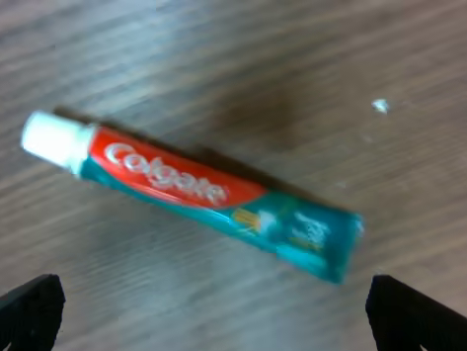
1. From the wrist camera, does the toothpaste tube seen at (297, 228) show up left or right of the gripper?
right
2. Give me the depth of the toothpaste tube seen at (297, 228). In mm, please.
approx. 134 mm
